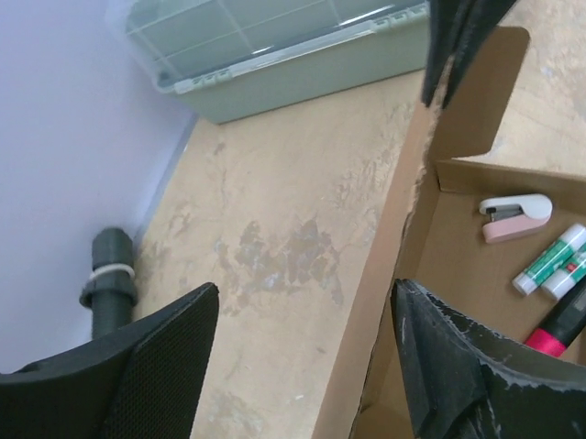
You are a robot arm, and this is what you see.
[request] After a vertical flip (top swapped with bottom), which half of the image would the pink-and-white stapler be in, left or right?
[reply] Right
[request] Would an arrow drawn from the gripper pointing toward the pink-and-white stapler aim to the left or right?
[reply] Right
